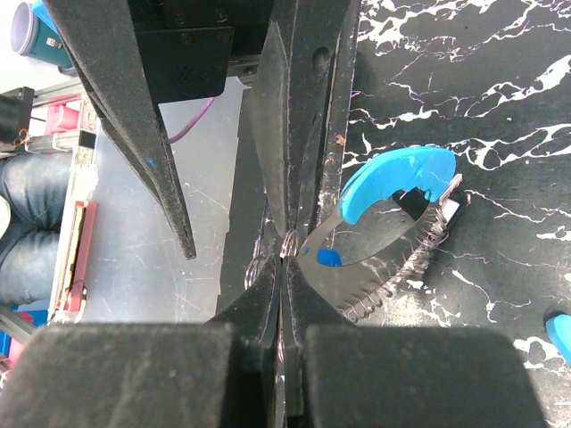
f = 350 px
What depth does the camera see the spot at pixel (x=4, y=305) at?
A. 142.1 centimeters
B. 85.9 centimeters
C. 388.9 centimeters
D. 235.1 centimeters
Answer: B
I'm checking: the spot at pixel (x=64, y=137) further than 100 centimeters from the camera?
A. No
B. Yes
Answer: A
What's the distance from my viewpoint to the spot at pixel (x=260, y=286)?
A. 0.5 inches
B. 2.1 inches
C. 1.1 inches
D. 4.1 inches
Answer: D
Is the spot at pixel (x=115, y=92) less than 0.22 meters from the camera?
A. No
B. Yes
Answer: B
